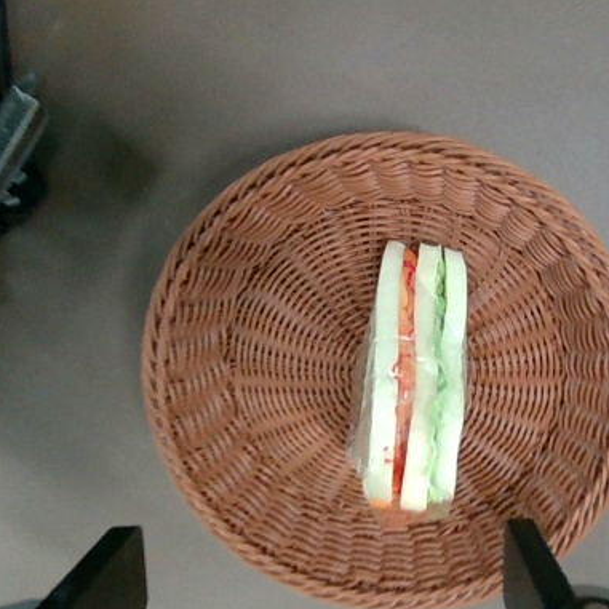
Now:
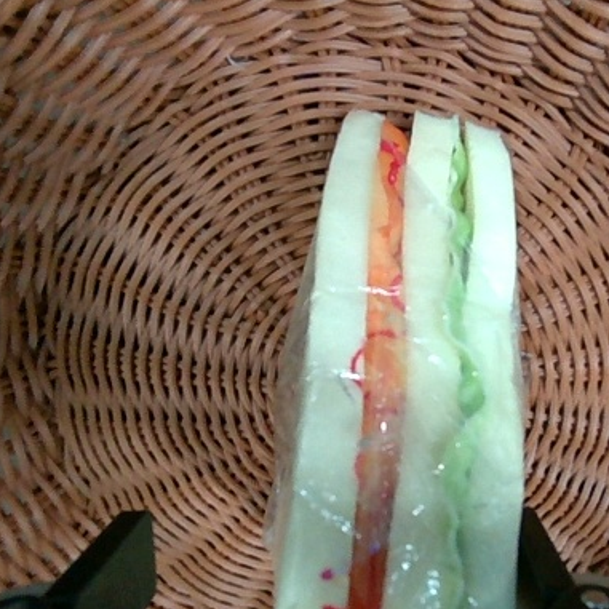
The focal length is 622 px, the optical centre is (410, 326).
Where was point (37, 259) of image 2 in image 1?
[228, 311]
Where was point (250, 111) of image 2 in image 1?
[334, 236]
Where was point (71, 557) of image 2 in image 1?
[243, 463]
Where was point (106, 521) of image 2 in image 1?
[259, 446]
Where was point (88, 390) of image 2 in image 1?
[252, 377]
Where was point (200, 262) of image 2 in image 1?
[310, 312]
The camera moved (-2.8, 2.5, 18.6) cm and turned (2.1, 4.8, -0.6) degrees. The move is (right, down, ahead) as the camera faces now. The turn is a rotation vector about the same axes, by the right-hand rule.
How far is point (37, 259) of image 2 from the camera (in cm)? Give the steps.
Match in image 1: (228, 311)
Lens distortion: small
Without the rotation = (228, 311) rotated by (-2.1, -4.8, 0.6) degrees = (170, 331)
Parallax in x = 170 - 37 = 133 px
Pixels from centre = 170 - 410 = -240 px
Depth = (focal length * move right - pixels from centre * move ahead) / parallax = (622 * (-2.8) - (-240) * 18.6) / 133 = (-1741.6 - (-4464)) / 133 = 2722.4 / 133 = 20.5 cm
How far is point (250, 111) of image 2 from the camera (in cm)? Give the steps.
Match in image 1: (334, 236)
Lens distortion: small
Without the rotation = (334, 236) rotated by (-2.1, -4.8, 0.6) degrees = (282, 257)
Parallax in y = 257 - 111 = 146 px
Pixels from centre = 257 - 326 = -69 px
Depth = (focal length * move down - pixels from centre * move ahead) / parallax = (622 * 2.5 - (-69) * 18.6) / 146 = (1555 - (-1283.4)) / 146 = 2838.4 / 146 = 19.4 cm
